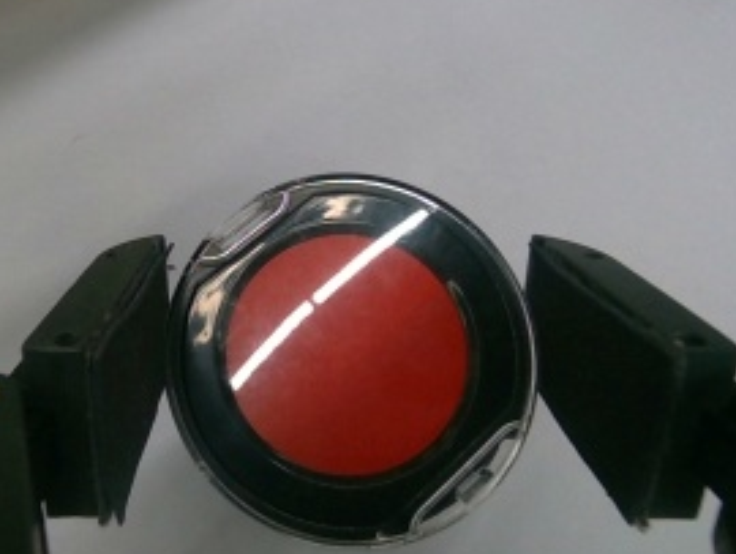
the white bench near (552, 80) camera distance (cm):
20.7
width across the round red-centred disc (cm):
3.4
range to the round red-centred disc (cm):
8.4
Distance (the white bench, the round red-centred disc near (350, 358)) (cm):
16.6
